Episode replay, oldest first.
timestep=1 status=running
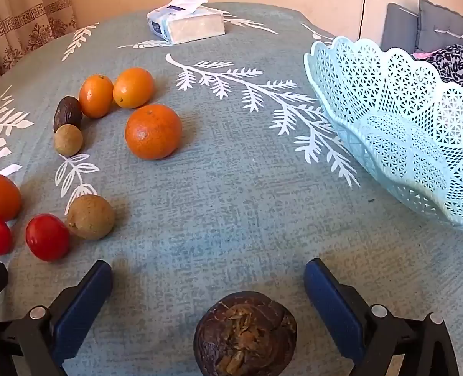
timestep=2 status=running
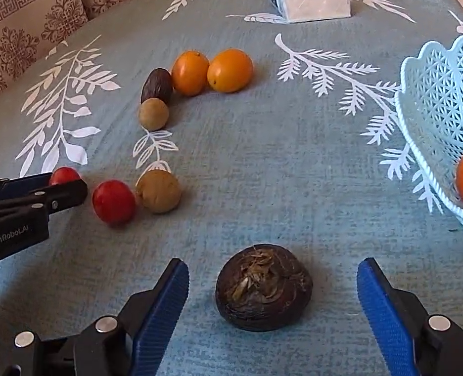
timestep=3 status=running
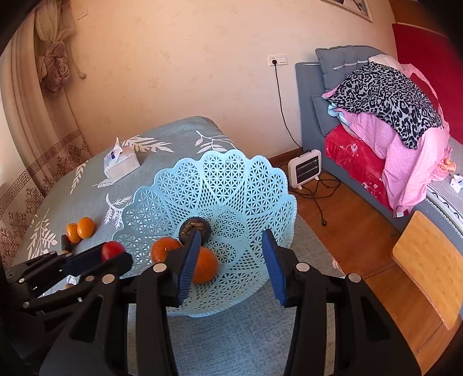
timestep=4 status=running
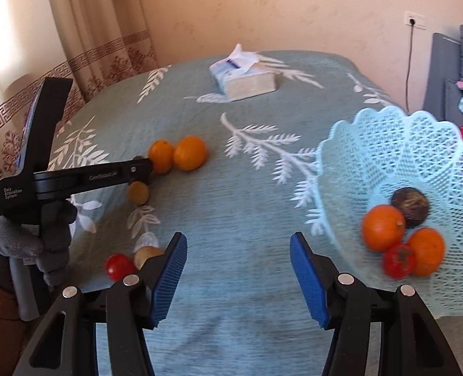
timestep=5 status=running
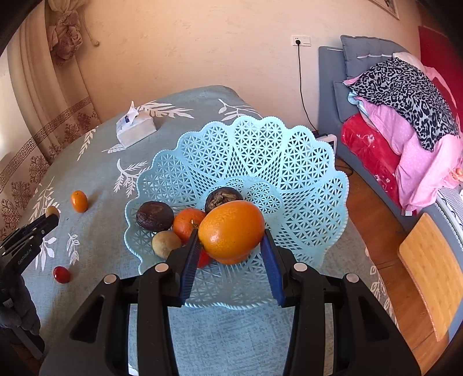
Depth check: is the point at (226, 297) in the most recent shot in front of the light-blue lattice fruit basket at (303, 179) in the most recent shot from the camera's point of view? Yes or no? Yes.
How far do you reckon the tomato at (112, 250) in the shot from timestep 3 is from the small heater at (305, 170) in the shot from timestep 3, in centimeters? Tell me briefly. The distance is about 134.9 cm.
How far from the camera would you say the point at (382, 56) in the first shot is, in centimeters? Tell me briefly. It's 18.6 cm away.
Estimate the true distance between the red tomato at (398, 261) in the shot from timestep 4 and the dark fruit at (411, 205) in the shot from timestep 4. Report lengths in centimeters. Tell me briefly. approx 5.9 cm
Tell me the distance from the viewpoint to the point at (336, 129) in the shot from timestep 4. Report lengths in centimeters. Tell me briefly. Around 18.3 cm.
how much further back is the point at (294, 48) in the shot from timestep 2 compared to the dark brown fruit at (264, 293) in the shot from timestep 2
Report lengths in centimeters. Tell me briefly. By about 18.1 cm.
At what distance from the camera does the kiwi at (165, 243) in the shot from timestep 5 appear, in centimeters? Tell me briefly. Roughly 14.2 cm.
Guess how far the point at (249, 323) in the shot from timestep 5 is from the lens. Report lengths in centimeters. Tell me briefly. 11.3 cm from the camera.
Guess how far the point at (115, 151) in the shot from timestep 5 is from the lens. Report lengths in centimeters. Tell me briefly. That's 36.6 cm.
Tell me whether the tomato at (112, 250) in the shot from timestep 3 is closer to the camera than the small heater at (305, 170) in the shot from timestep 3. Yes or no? Yes.
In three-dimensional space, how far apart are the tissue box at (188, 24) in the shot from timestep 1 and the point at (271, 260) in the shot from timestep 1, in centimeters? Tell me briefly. About 33.6 cm apart.
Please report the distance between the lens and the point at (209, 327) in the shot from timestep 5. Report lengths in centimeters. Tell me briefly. Somewhere near 11.6 cm.
